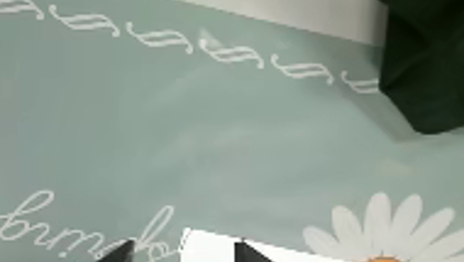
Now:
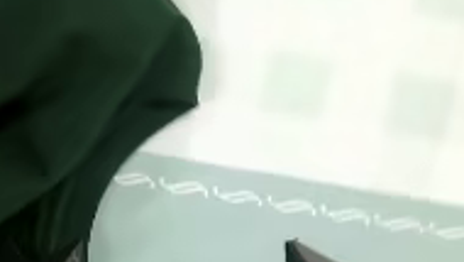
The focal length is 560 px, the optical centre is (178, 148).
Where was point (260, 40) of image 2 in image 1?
out of view
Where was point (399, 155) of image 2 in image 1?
out of view
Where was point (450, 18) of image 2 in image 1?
out of view
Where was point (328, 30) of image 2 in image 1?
out of view
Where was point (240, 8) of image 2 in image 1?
out of view
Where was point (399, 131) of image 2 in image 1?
out of view
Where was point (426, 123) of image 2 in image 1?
out of view
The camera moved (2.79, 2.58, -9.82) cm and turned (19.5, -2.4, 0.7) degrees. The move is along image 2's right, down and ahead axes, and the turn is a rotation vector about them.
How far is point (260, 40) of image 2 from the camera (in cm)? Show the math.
Same point in image 1: out of view, so can't triangulate
Depth ≈ 37.3 cm
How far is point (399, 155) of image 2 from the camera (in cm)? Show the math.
Same point in image 1: out of view, so can't triangulate
Depth ≈ 38.0 cm
